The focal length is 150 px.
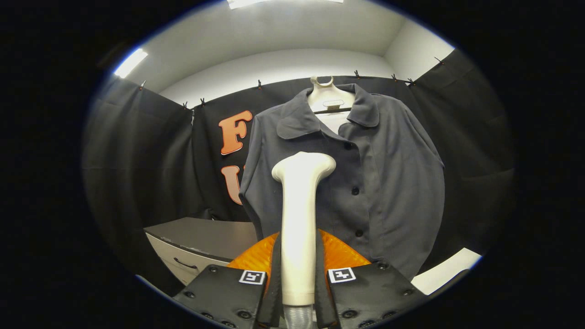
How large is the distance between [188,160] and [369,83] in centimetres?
186.1

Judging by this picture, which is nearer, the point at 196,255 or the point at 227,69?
the point at 196,255

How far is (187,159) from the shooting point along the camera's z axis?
1.114m

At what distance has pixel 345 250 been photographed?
94 millimetres

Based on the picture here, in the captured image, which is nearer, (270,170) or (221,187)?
(270,170)

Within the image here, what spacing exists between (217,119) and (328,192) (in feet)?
4.416

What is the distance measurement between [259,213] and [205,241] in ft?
1.049

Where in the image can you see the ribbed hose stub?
(298, 317)

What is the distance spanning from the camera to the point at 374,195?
27.4cm

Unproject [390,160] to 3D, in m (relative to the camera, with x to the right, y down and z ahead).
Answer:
(0.211, -0.025, 0.289)

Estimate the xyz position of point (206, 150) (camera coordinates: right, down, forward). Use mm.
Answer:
(-830, -216, 1200)

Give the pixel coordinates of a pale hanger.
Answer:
(328, 98)

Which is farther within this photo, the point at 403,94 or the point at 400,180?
the point at 403,94

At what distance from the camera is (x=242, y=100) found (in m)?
1.189

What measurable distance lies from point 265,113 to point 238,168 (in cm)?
81.4

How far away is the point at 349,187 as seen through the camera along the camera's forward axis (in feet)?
0.937

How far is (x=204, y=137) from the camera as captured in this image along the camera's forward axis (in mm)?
1203

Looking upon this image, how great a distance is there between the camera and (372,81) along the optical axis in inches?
40.70

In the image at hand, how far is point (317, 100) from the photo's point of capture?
0.373 m
